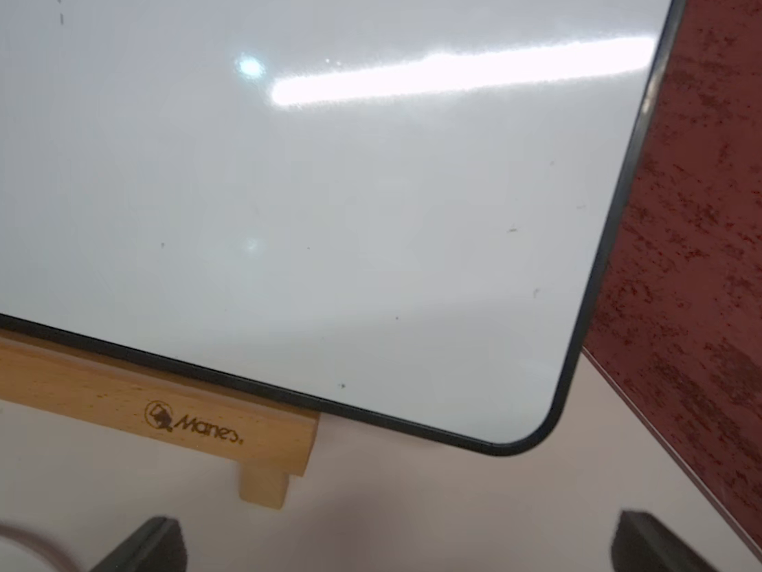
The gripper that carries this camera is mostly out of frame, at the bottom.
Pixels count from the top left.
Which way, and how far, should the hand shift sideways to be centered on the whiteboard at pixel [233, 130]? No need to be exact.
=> Maybe 62 millimetres to the left.
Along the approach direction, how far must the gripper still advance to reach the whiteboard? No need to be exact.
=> About 118 millimetres, forward only.
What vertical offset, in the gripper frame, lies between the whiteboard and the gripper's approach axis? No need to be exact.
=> That's 57 millimetres up, gripper frame.
